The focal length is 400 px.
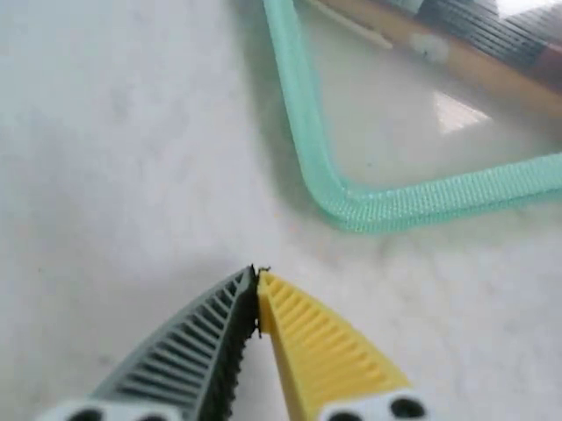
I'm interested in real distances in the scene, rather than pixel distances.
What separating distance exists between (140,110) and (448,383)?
0.15m

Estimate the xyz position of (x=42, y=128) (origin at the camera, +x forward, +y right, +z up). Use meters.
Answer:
(0.167, -0.100, 0.035)

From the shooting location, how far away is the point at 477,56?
0.15 m

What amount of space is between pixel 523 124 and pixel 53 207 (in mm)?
184

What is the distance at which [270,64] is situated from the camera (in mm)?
162

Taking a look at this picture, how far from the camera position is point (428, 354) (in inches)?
5.37

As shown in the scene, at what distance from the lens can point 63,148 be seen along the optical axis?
164 mm

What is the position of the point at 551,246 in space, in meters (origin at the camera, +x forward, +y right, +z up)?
(0.138, 0.094, -0.012)

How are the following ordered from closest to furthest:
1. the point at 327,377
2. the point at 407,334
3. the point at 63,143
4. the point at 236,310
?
the point at 327,377
the point at 236,310
the point at 407,334
the point at 63,143

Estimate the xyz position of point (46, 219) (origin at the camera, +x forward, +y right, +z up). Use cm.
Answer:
(15.9, -9.4, -0.3)

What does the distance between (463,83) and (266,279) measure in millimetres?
105

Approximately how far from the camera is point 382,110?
0.15m

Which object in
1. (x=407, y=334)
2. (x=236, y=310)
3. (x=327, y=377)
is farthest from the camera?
(x=407, y=334)

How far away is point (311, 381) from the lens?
87 millimetres

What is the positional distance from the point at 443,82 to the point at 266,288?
0.338 ft

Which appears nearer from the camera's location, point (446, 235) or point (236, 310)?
point (236, 310)

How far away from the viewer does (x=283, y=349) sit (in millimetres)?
100

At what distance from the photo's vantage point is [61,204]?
0.16m

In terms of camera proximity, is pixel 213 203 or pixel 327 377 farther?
pixel 213 203

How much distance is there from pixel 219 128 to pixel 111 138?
0.05m

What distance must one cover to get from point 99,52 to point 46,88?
2.8 cm

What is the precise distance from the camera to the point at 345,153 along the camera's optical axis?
15.2 cm

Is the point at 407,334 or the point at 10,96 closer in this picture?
the point at 407,334
